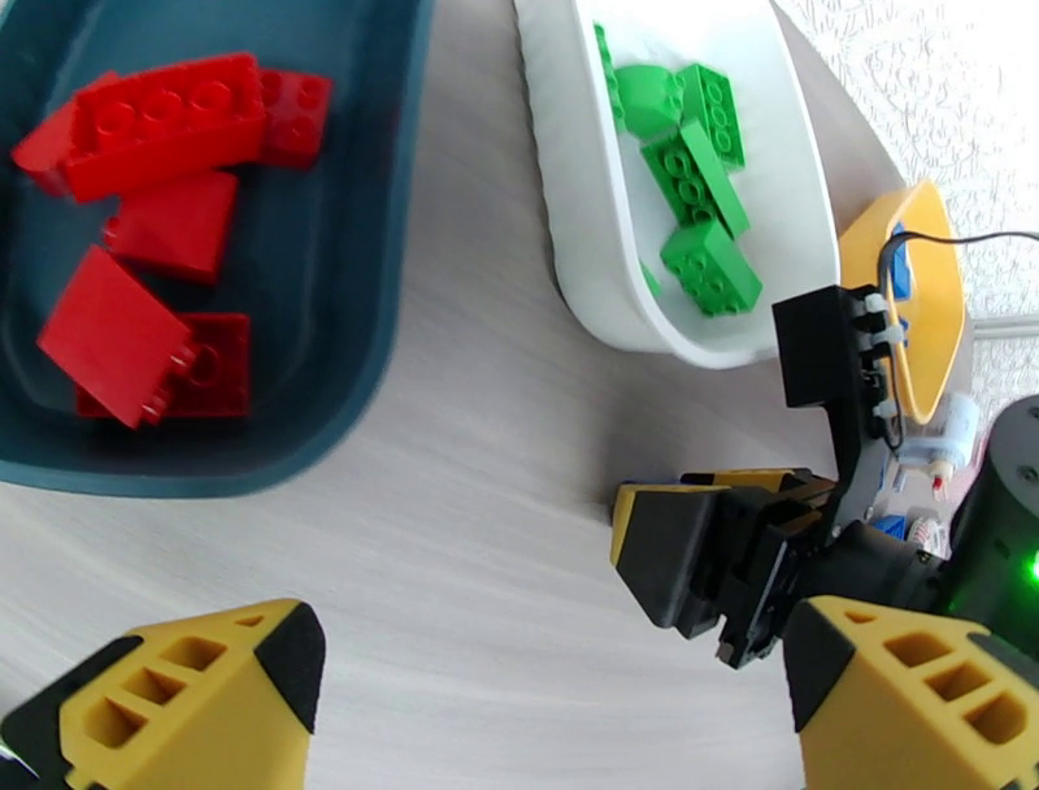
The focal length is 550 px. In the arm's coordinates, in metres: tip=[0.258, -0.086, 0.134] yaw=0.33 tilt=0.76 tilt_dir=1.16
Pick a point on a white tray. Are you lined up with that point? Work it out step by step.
White tray: at (583, 261)
Going straight down, the gripper lands at: (359, 526)
Error right in the picture ≈ 0.078 m
Error up in the picture ≈ 0.104 m
Picture right, in the arm's axes = (cos(yaw), sin(yaw)) = (cos(0.33), sin(0.33)) = (0.946, 0.324)
Picture up, in the arm's axes = (-sin(yaw), cos(yaw)) = (-0.324, 0.946)
Move = error right × picture right + error up × picture up = 0.078 × (0.946, 0.324) + 0.104 × (-0.324, 0.946) = (0.040, 0.124) m
New position = tip + move = (0.258, -0.086) + (0.040, 0.124) = (0.298, 0.038) m
Length of the move = √(0.040² + 0.124²) = 0.130 m
Lined up (within 0.02 m)? 0.130 ≥ 0.02, so no
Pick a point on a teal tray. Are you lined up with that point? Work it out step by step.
Teal tray: at (324, 261)
Going straight down, the gripper lands at: (359, 526)
Error right in the picture ≈ -0.018 m
Error up in the picture ≈ 0.098 m
Picture right, in the arm's axes = (cos(yaw), sin(yaw)) = (cos(0.33), sin(0.33)) = (0.946, 0.324)
Picture up, in the arm's axes = (-sin(yaw), cos(yaw)) = (-0.324, 0.946)
Move = error right × picture right + error up × picture up = -0.018 × (0.946, 0.324) + 0.098 × (-0.324, 0.946) = (-0.049, 0.087) m
New position = tip + move = (0.258, -0.086) + (-0.049, 0.087) = (0.209, 0.001) m
Length of the move = √((-0.049)² + 0.087²) = 0.100 m
Lined up (within 0.02 m)? 0.100 ≥ 0.02, so no
